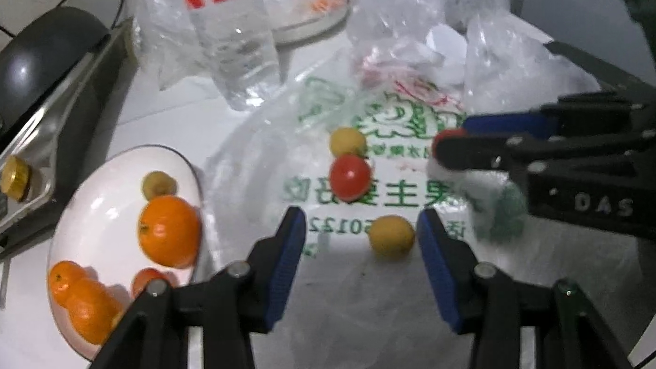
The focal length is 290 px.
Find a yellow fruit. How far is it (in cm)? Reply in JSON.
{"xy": [391, 235], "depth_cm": 14.5}
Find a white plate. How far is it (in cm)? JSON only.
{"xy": [112, 168], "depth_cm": 18.4}
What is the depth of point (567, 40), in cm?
44.2
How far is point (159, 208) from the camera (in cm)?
13.5
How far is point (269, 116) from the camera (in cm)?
19.3
